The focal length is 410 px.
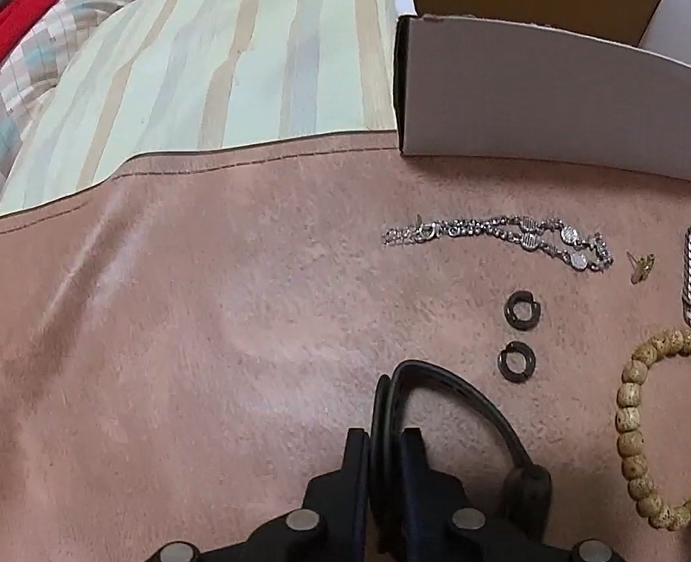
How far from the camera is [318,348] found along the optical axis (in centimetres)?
13.5

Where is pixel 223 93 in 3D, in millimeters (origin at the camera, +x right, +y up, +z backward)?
(-65, 100, -194)

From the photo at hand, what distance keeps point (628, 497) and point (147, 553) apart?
17.4cm

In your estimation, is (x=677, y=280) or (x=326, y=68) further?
(x=326, y=68)

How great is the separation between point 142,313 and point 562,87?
0.582ft

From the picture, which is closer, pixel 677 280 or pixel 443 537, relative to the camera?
pixel 443 537

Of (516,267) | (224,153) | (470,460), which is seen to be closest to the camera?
(470,460)

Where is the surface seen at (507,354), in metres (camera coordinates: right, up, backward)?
(0.054, -0.024, -0.128)

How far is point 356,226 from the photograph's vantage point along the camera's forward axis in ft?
0.502

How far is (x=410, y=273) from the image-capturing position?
0.143 m

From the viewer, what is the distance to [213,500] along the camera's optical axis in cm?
11.7

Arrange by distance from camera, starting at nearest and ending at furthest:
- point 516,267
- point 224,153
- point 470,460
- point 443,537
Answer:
point 443,537 → point 470,460 → point 516,267 → point 224,153

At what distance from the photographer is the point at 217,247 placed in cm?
15.5

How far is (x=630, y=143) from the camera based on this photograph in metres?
0.140

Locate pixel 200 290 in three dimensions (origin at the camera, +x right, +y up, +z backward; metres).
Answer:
(-0.055, -0.002, -0.148)

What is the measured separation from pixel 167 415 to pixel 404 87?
14.1 cm

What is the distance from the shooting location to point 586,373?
123mm

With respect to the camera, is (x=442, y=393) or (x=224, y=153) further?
(x=224, y=153)

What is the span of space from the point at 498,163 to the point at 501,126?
21mm

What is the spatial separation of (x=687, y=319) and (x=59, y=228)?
29.3 centimetres

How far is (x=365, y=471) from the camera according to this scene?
0.094 m

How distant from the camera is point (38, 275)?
0.529 ft

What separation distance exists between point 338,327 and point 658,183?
168mm
